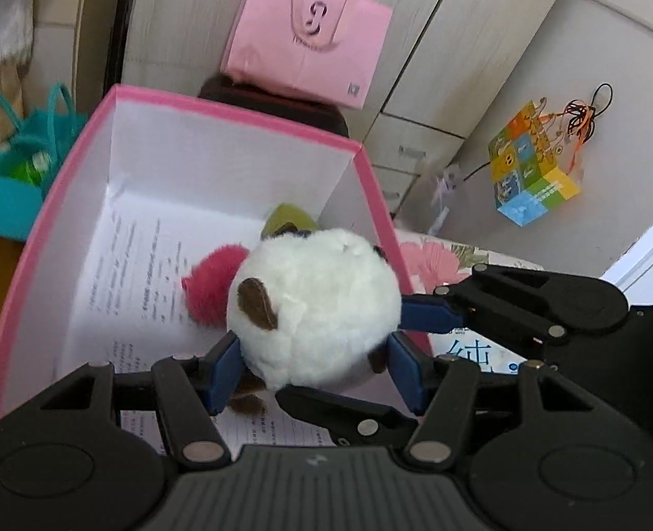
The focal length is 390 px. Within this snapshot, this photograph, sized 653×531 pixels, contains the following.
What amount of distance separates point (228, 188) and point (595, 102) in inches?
36.22

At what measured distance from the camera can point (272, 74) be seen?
0.718 m

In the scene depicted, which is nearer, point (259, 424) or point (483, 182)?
point (259, 424)

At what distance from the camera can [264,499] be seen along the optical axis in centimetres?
4.9

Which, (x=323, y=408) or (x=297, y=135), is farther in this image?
(x=297, y=135)

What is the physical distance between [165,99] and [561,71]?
1047mm

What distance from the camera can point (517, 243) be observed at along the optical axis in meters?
0.946

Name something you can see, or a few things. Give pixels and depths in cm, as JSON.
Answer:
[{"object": "pink-rimmed box", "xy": [50, 220], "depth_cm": 15.6}]

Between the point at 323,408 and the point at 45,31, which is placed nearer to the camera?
the point at 323,408

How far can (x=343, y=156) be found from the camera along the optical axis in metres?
0.307

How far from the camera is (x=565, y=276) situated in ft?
0.541

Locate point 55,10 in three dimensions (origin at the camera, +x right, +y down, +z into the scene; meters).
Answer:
(-0.686, -0.643, 0.637)

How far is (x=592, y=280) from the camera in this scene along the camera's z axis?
157mm

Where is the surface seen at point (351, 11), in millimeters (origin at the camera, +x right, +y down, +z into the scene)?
(57, -538, 695)

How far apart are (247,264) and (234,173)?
0.600ft

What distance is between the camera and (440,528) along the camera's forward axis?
0.144 feet

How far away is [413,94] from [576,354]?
102.5 centimetres

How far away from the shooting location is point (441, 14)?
80.4 centimetres
